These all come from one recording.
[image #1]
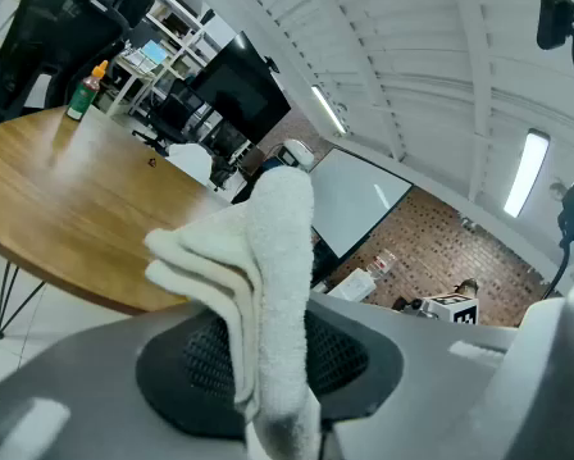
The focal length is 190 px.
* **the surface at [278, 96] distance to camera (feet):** 6.5
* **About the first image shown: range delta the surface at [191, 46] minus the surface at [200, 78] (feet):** 2.9
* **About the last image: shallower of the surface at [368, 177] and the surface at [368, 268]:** surface at [368, 177]
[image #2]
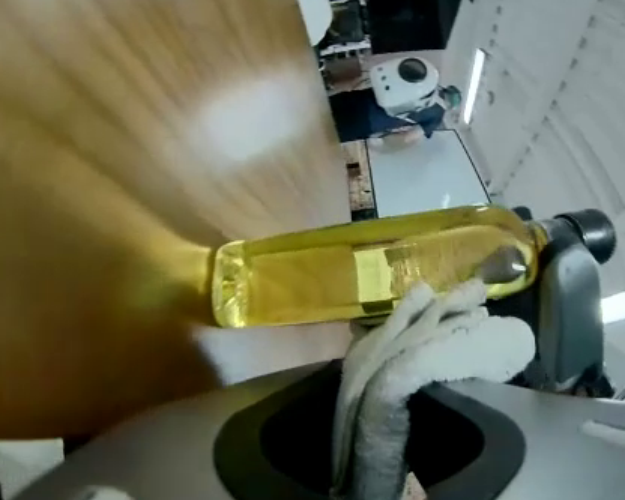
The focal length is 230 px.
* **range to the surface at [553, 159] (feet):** 5.1
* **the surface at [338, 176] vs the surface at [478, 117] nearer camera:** surface at [338, 176]
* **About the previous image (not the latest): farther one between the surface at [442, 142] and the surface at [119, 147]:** surface at [442, 142]
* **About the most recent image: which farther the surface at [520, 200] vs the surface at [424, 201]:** surface at [520, 200]
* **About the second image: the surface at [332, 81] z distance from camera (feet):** 16.5
